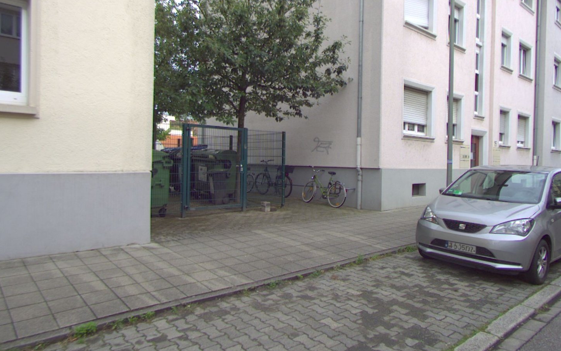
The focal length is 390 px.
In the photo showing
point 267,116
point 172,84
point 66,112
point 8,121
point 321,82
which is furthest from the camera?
point 267,116

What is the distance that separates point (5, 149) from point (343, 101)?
27.9 ft

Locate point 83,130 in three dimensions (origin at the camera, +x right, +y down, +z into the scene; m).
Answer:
(-2.71, -0.60, 5.24)

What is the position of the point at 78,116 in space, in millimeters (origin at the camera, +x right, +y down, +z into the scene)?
(-2777, -781, 5200)

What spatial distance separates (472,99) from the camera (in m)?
14.0

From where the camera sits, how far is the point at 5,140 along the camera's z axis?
466 cm

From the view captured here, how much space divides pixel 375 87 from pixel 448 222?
18.0 feet

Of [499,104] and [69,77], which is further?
[499,104]

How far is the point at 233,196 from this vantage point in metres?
11.0

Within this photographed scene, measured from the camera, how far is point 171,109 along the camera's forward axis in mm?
14065

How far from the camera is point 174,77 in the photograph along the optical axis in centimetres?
889

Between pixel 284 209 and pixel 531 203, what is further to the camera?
pixel 284 209

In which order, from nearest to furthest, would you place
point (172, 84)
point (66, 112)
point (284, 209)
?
point (66, 112) → point (172, 84) → point (284, 209)

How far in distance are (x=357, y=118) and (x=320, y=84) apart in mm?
1474

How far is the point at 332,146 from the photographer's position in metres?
11.5

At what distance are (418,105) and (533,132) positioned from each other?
10.1 meters

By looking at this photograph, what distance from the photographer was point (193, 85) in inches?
360

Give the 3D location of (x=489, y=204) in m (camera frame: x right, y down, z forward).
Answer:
(2.84, 0.38, 5.39)

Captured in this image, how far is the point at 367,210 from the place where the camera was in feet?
33.5

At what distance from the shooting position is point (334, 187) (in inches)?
429

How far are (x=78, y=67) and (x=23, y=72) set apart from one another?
2.17 ft

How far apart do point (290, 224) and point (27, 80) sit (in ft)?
16.6

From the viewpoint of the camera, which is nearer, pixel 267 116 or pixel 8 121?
pixel 8 121
